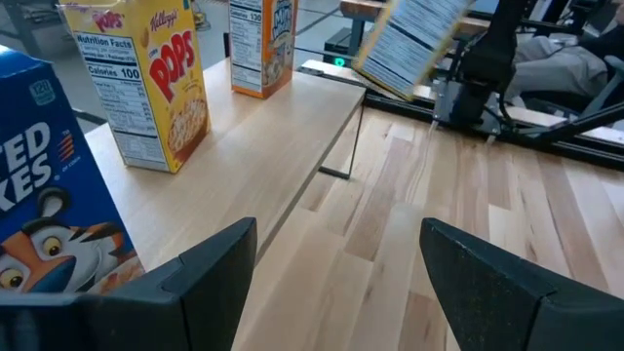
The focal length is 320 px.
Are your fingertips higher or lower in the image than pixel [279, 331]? Higher.
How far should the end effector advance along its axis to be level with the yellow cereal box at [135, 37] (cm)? About 9.6 cm.
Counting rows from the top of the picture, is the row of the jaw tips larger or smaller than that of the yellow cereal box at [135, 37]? Larger.
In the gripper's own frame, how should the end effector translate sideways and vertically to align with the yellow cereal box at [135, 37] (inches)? 4.4 in left; 2.7 in up.
